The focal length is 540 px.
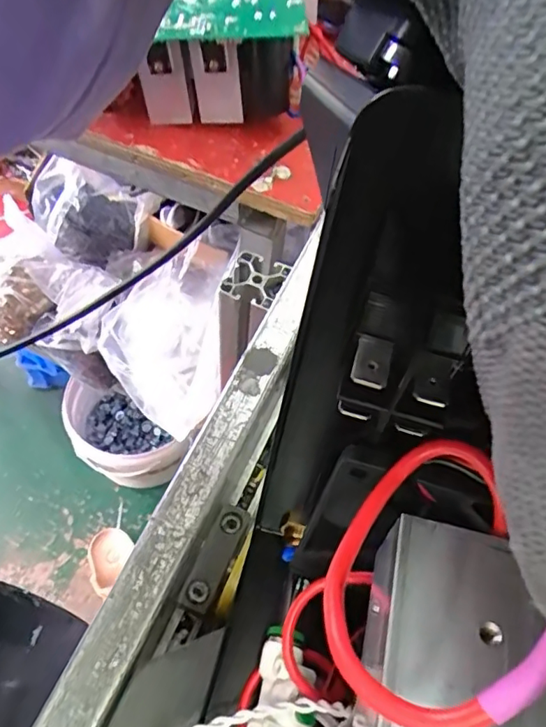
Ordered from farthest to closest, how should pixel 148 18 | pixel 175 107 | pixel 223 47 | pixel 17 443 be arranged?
pixel 17 443 > pixel 175 107 > pixel 223 47 > pixel 148 18

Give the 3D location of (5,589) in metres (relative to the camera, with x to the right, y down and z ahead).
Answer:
(-0.185, 0.157, 0.375)

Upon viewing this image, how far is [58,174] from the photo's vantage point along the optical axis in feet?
2.381

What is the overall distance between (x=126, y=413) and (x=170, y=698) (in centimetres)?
89.6

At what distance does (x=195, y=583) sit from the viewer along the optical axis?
25.9 cm

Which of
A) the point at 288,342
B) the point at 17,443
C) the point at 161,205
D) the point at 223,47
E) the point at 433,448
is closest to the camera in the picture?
the point at 433,448

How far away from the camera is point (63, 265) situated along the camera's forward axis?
69.3 centimetres

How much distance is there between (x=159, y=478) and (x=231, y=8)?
0.861 meters

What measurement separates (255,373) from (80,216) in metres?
0.541

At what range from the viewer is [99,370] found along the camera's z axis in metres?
0.771

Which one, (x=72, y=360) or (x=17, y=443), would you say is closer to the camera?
(x=72, y=360)

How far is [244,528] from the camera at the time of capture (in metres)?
0.275

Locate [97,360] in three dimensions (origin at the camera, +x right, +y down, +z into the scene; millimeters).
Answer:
(-249, -4, 766)

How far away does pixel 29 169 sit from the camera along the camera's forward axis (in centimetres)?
101.6

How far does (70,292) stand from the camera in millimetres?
702

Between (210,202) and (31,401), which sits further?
(31,401)

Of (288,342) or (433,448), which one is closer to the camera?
(433,448)

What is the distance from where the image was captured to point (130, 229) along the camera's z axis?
0.744 meters

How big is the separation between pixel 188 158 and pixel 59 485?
83.7 centimetres

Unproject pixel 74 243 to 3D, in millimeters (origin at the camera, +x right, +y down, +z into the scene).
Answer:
(-270, -164, 735)

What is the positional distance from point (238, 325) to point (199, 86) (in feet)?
0.600

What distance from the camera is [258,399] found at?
282mm

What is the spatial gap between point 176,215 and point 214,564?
57.7 cm
